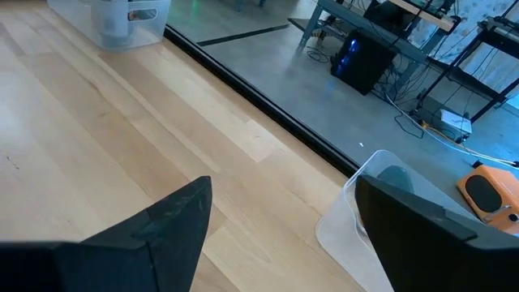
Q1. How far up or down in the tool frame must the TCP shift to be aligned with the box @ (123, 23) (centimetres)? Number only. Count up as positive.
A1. 9.2

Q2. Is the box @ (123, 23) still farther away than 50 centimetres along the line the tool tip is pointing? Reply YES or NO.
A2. NO.

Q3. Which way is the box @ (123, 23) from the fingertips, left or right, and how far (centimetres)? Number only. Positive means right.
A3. -22.8

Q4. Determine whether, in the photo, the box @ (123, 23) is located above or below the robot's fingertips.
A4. Above.

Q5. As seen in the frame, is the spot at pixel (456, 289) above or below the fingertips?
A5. Below.

